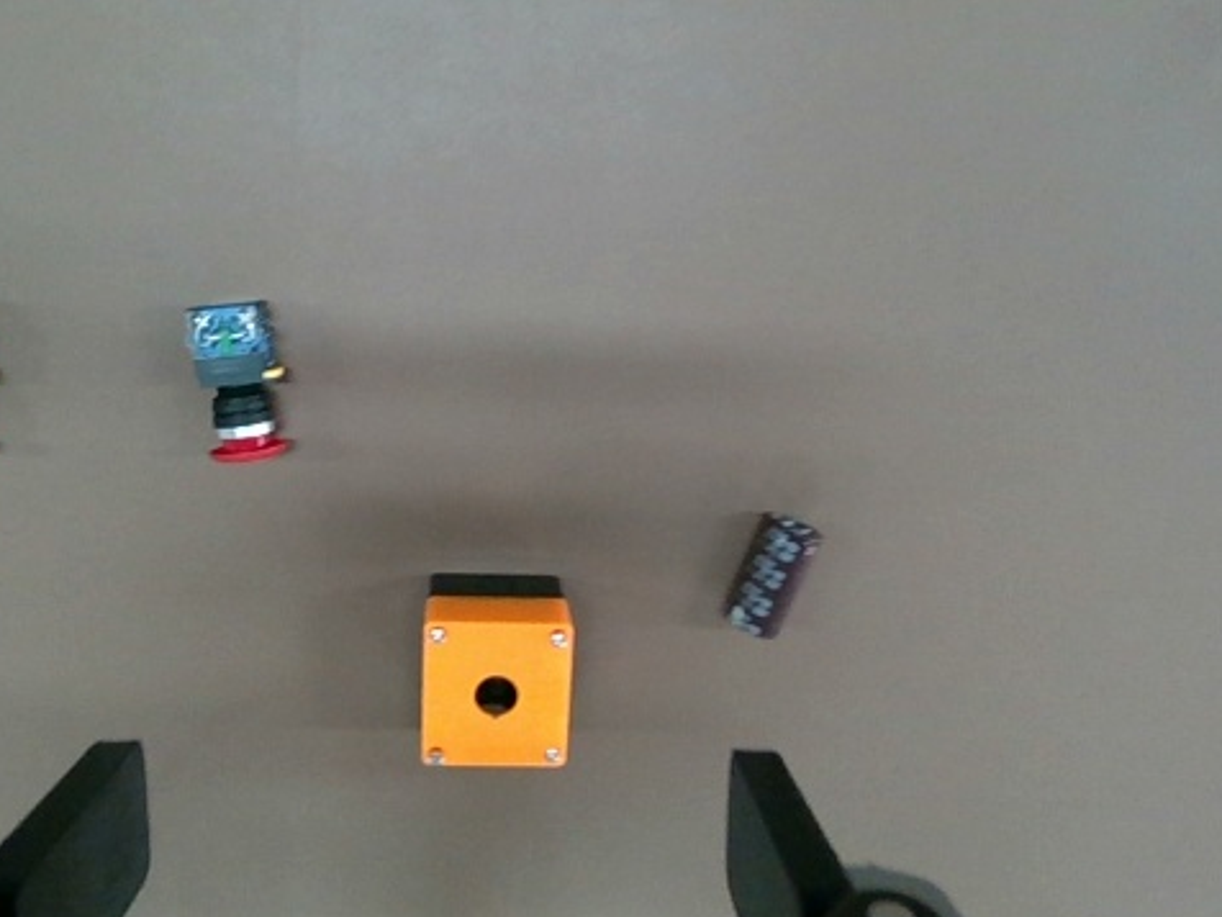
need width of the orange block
~72 mm
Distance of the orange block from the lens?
~505 mm
